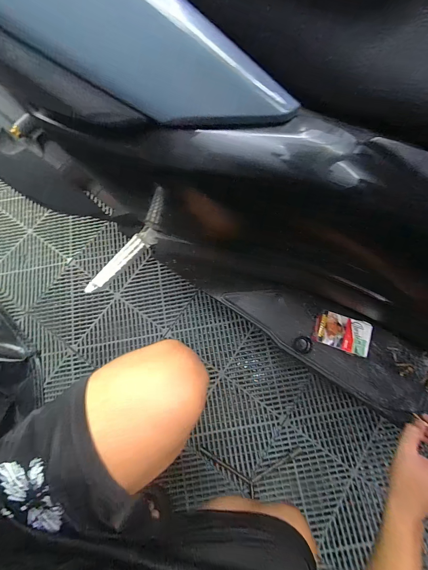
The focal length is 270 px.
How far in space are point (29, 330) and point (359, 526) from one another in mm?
1017

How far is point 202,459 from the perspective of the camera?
0.688 meters

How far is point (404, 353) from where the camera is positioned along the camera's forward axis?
1.563 feet

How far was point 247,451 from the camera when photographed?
0.689 metres

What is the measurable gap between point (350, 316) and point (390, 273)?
14.5 cm

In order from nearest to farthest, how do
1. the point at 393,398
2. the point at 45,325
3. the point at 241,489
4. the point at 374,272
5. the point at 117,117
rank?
the point at 117,117 < the point at 393,398 < the point at 374,272 < the point at 241,489 < the point at 45,325

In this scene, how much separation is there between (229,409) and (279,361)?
7.49 inches

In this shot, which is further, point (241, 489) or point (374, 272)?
point (241, 489)

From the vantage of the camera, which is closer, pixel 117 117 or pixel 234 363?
pixel 117 117

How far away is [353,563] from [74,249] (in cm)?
111.1

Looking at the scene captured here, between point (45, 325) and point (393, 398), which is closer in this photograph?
point (393, 398)

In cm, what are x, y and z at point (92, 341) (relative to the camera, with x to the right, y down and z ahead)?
(-35.9, 16.9, 79.1)

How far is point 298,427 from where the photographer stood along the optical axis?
0.699 meters

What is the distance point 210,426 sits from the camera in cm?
70.9

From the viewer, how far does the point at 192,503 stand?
665mm

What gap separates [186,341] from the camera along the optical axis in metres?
0.775

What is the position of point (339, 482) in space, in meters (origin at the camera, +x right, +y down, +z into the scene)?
(0.314, 0.492, 0.664)

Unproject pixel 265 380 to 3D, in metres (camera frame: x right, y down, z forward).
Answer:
(0.142, 0.264, 0.737)

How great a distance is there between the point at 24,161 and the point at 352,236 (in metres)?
0.729

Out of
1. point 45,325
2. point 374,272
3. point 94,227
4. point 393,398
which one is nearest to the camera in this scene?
point 393,398

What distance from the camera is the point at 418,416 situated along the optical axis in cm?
41.8

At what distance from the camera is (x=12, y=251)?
884 millimetres

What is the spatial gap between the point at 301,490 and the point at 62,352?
0.743 meters
